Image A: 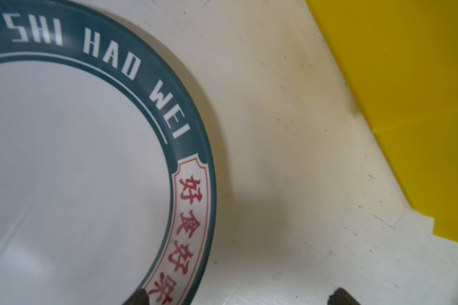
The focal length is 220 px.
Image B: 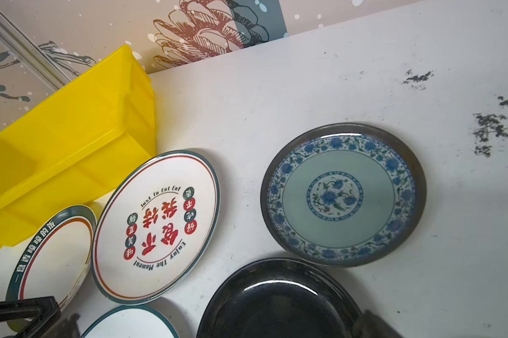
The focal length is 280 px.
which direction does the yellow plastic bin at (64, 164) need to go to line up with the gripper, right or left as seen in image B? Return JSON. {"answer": "right"}
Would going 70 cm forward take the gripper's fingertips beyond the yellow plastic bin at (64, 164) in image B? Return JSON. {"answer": true}
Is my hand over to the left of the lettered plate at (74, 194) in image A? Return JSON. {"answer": false}
